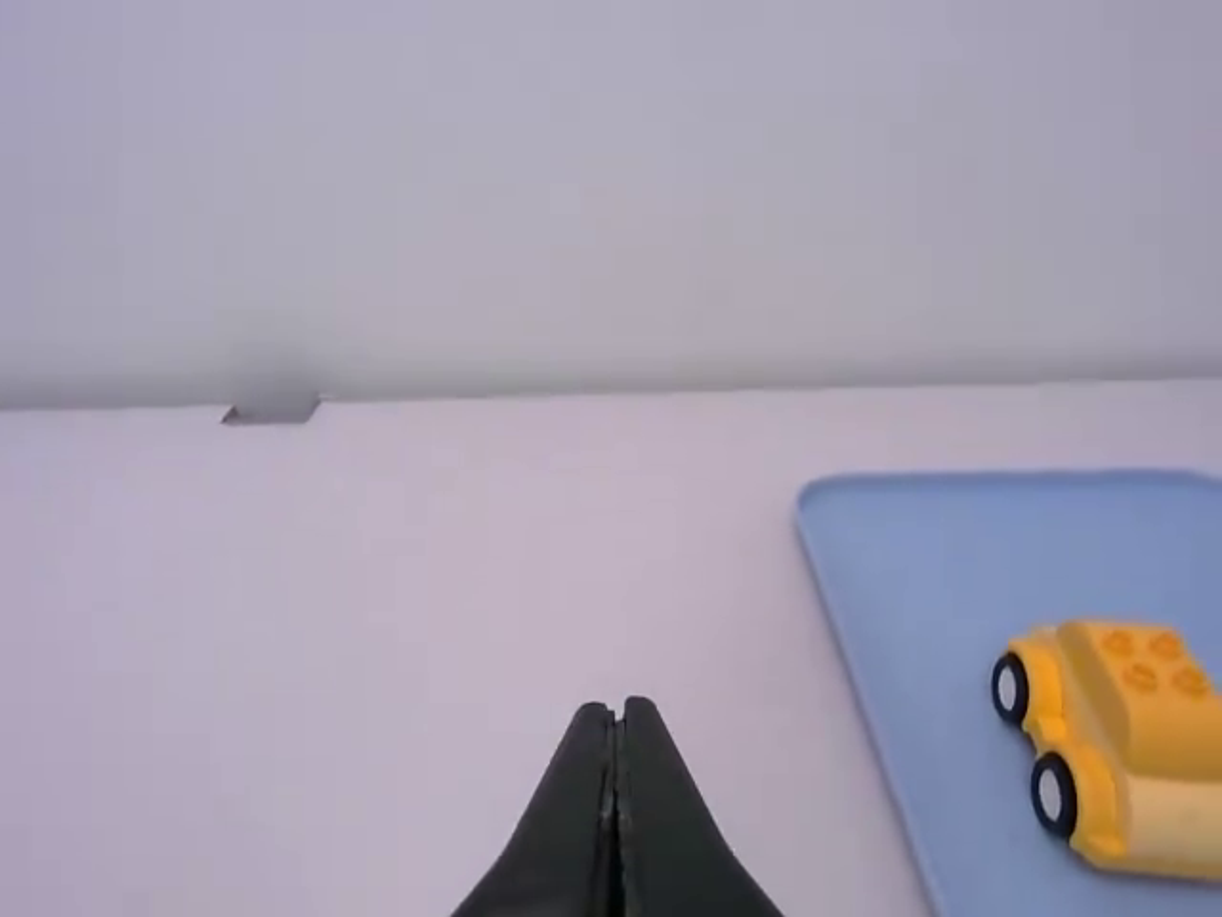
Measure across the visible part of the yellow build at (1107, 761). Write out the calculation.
Actual size ~ 8.3 cm
Opposite edges: (1107, 623), (1107, 868)
Size in pixels = 868 - 623 = 245 px
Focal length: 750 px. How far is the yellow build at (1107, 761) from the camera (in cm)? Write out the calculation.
Depth = focal length * actual size / size in pixels = 750 * 8.3 / 245 = 25.4 cm
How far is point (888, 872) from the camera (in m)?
0.26
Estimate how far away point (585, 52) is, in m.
0.47
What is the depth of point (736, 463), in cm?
48.5
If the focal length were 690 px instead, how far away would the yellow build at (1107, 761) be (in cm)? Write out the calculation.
Depth = focal length * actual size / size in pixels = 690 * 8.3 / 245 = 23.4 cm
